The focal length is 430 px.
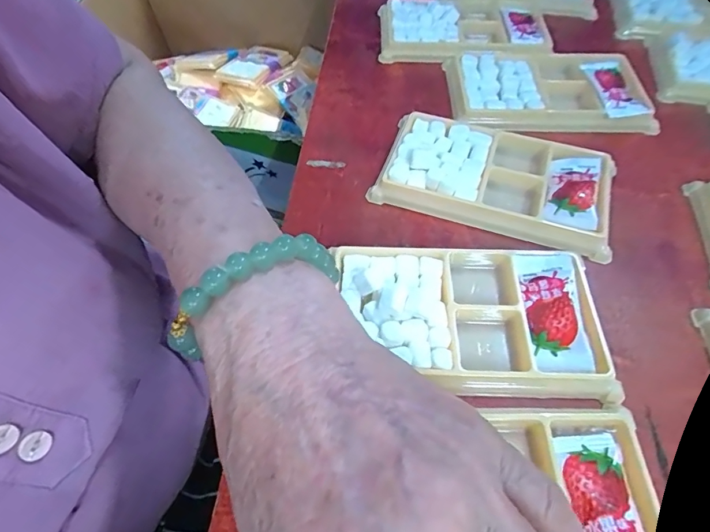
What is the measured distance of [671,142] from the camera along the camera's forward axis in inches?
11.43

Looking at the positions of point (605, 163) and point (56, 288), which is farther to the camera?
point (605, 163)

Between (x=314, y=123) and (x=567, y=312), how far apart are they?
0.20 m

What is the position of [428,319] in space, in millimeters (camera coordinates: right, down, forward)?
(35, 25, 203)

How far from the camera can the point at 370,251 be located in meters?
0.23

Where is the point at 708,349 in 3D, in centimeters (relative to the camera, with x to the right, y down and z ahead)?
(17.2, 4.0, 20.8)

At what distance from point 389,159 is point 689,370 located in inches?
7.47

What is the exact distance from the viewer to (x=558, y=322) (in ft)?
0.67

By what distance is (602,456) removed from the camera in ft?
0.56

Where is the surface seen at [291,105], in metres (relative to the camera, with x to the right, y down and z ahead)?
(-0.100, -0.252, 0.674)

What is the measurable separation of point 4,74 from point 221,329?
0.448 ft

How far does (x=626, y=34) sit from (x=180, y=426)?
1.516 feet

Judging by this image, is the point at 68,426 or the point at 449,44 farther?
the point at 449,44

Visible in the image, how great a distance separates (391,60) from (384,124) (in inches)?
2.99

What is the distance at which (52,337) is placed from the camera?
0.617 ft

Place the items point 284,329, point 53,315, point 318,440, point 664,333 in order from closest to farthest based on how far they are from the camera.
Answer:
1. point 318,440
2. point 284,329
3. point 53,315
4. point 664,333

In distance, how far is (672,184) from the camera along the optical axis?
27.1 cm

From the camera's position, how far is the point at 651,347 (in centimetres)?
21.0

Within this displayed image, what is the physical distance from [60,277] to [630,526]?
0.25 metres

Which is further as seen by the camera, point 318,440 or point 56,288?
point 56,288

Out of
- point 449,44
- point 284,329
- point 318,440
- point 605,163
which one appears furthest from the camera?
point 449,44

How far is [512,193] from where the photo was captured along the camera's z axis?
0.26 m

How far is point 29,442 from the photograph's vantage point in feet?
0.61
